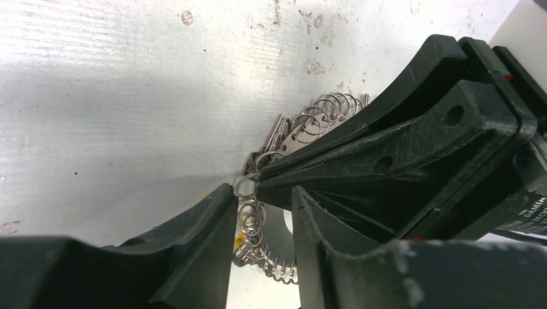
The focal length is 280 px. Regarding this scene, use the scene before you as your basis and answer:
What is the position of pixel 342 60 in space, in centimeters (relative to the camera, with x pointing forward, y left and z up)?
(22.8, -5.8, 8.0)

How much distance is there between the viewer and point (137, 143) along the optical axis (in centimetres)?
14.4

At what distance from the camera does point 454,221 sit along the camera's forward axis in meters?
0.123

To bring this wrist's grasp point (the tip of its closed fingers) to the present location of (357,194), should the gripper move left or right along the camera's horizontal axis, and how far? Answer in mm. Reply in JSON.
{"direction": "right", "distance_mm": 49}

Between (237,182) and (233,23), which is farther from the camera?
(237,182)

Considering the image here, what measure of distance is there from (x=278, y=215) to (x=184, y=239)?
0.153 metres

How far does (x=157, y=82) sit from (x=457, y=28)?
378 mm

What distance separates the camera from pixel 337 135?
0.147 meters

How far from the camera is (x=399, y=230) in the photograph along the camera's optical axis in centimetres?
13.7

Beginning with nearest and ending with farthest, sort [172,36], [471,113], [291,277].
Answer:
[471,113] → [172,36] → [291,277]

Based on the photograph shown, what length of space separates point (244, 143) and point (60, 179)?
0.101 metres

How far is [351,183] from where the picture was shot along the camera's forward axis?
13.5 centimetres

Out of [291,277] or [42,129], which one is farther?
[291,277]

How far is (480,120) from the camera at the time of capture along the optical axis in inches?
3.40

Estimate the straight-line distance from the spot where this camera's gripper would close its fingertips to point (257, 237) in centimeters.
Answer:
7.7

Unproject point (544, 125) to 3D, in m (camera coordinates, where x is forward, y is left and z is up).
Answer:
(0.090, -0.088, 0.011)

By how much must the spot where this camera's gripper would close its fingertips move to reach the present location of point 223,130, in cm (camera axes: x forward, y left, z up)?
(2.5, 2.5, 3.4)

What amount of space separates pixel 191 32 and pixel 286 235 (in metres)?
0.167

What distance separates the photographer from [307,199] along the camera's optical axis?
0.115 m

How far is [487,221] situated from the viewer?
0.108 meters

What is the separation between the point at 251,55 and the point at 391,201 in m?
0.117

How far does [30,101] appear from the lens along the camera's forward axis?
0.114 meters

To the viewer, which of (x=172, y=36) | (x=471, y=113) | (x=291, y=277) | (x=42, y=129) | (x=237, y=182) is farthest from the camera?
(x=291, y=277)

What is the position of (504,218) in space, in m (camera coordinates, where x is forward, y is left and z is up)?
(0.105, -0.088, -0.023)

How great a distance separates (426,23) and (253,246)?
29.2 centimetres

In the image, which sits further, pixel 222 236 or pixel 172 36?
pixel 172 36

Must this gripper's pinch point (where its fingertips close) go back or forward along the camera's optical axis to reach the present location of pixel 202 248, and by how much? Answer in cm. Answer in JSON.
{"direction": "back", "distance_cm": 6.7}
